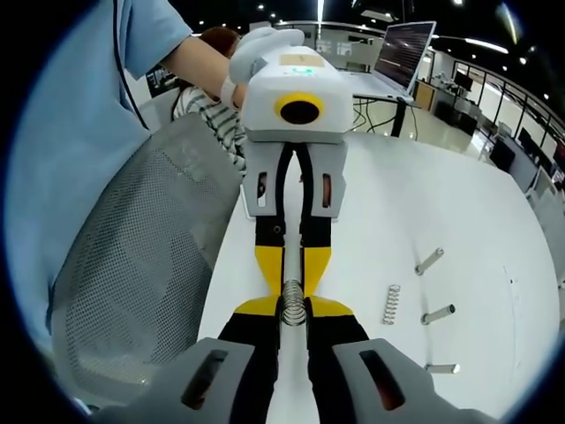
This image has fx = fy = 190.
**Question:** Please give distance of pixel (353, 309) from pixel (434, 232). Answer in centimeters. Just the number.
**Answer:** 20.4

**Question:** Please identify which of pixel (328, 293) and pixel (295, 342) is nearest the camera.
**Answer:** pixel (295, 342)

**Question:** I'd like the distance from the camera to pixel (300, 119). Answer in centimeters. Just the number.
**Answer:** 10.1

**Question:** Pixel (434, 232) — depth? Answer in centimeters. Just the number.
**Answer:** 25.5

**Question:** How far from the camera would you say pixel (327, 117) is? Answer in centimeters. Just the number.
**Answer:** 9.9

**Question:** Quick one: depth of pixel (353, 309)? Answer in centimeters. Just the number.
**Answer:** 19.6

